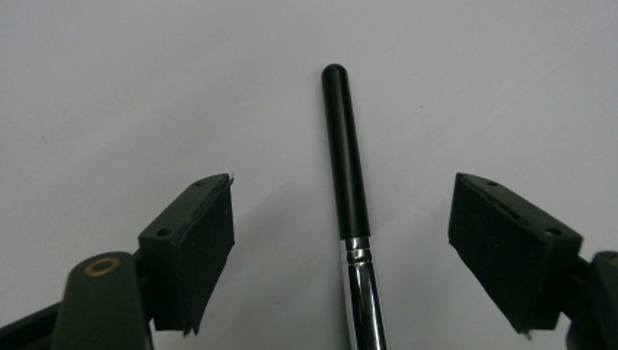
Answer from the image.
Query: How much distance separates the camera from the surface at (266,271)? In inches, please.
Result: about 4.9 inches
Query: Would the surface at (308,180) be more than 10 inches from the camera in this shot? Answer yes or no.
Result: no
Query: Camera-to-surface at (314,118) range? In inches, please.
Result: about 5.5 inches
